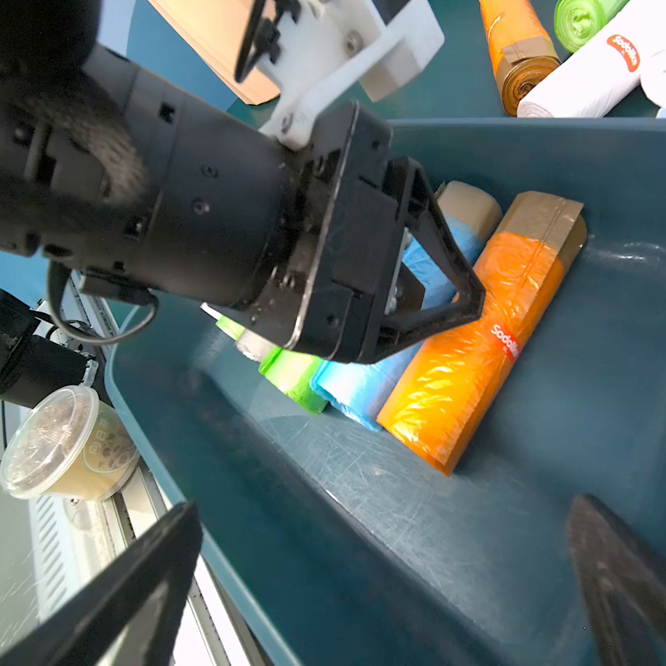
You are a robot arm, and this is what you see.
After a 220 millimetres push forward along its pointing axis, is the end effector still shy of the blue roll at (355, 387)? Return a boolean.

false

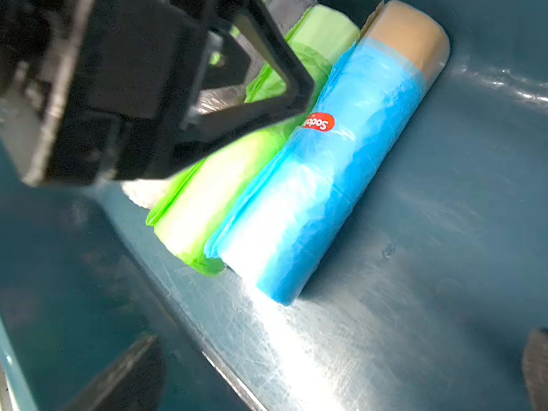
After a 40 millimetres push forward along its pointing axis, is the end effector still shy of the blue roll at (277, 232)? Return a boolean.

true

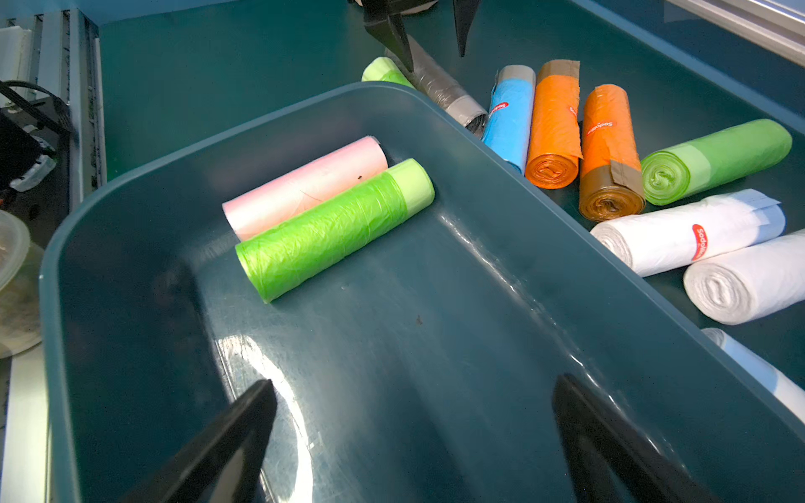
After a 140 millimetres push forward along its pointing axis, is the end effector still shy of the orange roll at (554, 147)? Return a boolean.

true

